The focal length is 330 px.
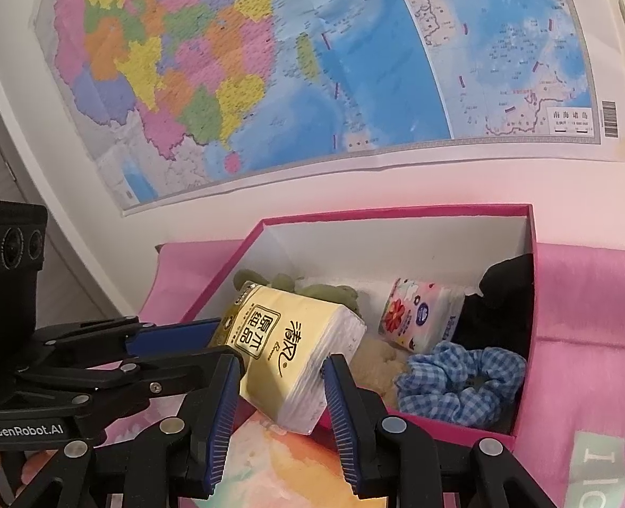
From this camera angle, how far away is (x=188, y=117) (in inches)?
14.91

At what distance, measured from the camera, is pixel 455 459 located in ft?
0.208

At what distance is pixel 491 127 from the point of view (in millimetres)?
211

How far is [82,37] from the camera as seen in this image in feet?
1.229

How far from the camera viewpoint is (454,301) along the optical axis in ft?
0.692

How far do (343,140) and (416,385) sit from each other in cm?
22.0

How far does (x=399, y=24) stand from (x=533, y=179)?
0.155m

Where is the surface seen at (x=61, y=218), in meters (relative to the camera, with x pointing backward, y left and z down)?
(-1.104, 1.061, -0.174)

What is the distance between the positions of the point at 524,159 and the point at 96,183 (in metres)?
0.884

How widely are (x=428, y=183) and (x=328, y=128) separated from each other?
103 millimetres

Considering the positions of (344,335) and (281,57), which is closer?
(344,335)

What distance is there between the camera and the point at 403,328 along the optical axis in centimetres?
23.3

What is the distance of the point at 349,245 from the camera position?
318 mm

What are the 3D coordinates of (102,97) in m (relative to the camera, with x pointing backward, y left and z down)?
(-0.457, 0.370, -0.294)

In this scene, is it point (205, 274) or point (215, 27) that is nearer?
point (215, 27)

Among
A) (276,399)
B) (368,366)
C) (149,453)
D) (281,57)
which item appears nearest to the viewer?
(149,453)

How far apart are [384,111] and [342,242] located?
0.433 feet

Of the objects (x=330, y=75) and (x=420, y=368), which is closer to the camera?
(x=420, y=368)

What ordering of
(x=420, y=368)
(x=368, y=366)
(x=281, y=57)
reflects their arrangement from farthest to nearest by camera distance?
(x=281, y=57), (x=368, y=366), (x=420, y=368)

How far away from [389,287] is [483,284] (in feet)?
0.407

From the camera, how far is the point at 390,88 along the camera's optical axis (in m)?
0.237

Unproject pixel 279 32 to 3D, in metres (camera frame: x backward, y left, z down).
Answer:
(-0.246, 0.024, -0.200)

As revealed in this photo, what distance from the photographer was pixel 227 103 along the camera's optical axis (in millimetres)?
334
